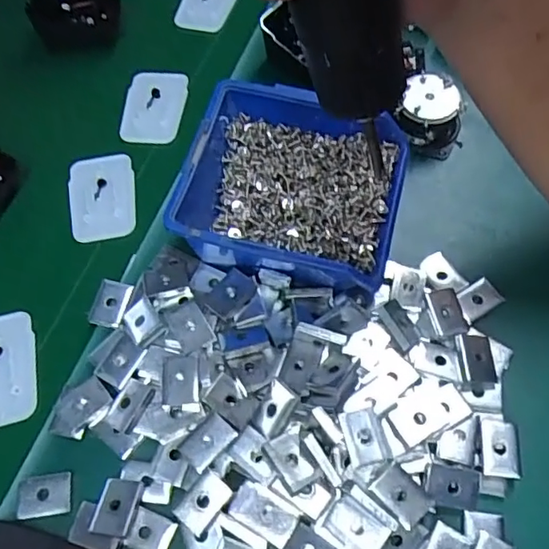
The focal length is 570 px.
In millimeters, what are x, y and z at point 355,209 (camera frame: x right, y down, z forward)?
(48, -38, 334)

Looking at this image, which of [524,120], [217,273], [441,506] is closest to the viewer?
[524,120]

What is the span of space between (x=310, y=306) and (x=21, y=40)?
33.4 cm

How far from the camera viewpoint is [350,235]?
32.6 cm

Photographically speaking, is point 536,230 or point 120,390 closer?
point 120,390

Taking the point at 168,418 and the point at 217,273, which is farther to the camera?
the point at 217,273

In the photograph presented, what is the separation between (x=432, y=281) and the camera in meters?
0.346

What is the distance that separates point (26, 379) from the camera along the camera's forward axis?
0.335 meters

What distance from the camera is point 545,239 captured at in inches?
14.33

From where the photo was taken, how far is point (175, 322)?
1.047 feet

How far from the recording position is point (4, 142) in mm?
521

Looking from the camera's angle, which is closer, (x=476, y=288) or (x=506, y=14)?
(x=506, y=14)

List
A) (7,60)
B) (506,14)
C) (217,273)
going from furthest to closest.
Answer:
(7,60) → (217,273) → (506,14)

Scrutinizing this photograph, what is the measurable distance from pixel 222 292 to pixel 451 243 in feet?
0.496

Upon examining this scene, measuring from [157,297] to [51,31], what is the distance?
254 millimetres

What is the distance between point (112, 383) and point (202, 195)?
12.6cm

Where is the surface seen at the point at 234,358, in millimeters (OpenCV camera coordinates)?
(-22, 47, 313)

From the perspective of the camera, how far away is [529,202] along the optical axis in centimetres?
38.0

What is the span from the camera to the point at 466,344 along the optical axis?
0.316m

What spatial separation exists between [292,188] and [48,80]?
27.6 cm

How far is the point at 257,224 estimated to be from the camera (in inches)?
13.48

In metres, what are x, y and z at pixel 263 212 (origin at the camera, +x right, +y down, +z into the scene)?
(-0.007, -0.038, 0.346)

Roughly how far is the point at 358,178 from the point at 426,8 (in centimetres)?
15.0
